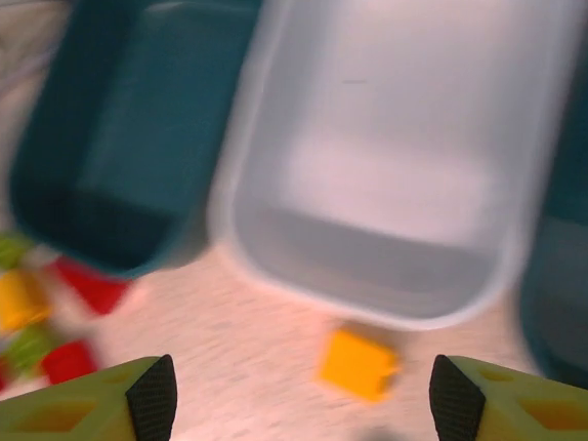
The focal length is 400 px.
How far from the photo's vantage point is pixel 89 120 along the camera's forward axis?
13.39 inches

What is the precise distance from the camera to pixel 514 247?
187 mm

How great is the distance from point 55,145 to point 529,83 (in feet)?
1.147

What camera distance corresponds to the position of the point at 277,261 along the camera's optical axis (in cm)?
29.0

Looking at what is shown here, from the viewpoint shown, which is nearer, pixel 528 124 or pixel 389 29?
pixel 528 124

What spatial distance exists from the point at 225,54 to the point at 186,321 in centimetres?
21.5

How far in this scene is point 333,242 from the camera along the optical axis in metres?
0.278

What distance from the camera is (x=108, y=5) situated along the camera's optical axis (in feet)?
1.069

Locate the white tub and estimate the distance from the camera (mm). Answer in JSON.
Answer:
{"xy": [367, 258], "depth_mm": 270}

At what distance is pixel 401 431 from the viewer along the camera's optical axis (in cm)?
24.6

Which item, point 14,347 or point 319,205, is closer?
point 319,205

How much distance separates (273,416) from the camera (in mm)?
271

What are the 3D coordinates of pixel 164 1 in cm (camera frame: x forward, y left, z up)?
(35.2, 11.3, 19.1)

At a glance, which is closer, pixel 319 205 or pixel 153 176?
pixel 319 205

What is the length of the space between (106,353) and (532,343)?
0.998 feet

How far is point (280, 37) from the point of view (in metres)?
0.254

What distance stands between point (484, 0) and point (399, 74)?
0.075 meters

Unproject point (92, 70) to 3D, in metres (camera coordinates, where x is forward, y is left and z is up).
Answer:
(0.331, 0.165, 0.123)
